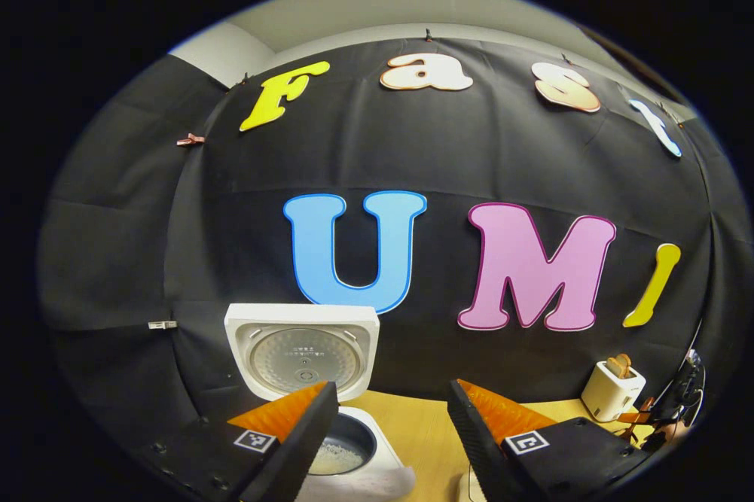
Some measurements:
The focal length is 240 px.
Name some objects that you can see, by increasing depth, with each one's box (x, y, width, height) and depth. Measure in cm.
- pink letter M: [457, 202, 158, 129]; 45.0 cm
- blue letter U: [284, 190, 142, 124]; 52.1 cm

